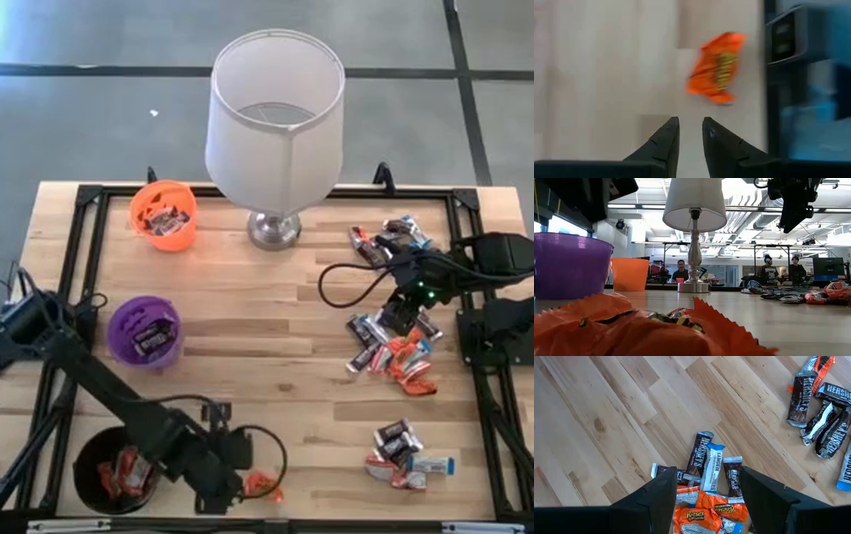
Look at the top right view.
What's the move from fingertips to the orange candy at x=715, y=69, per gripper axis? Answer in millimeters.
Right: 27 mm, up: 21 mm and forward: 74 mm

